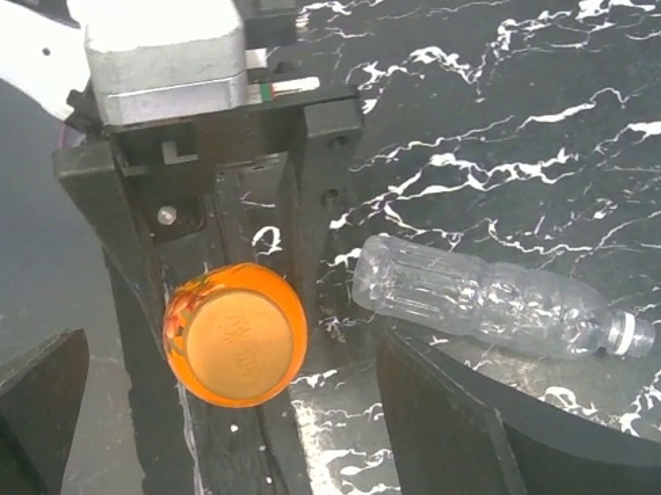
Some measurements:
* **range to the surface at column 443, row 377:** 11 centimetres
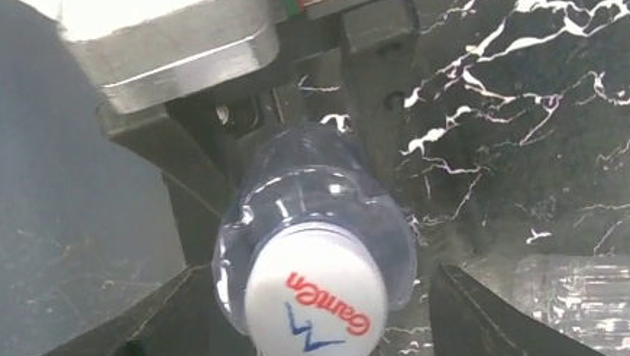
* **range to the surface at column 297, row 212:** 15 centimetres
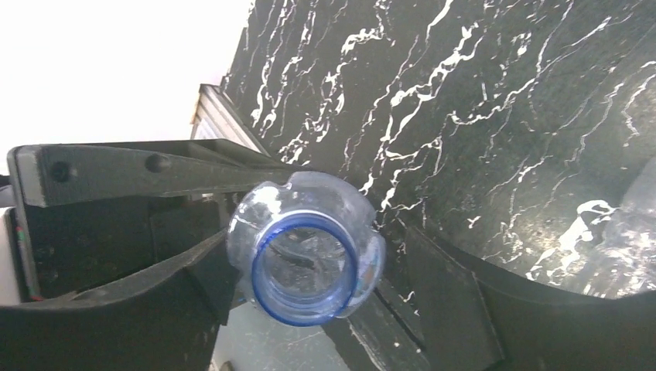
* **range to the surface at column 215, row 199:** 21 centimetres
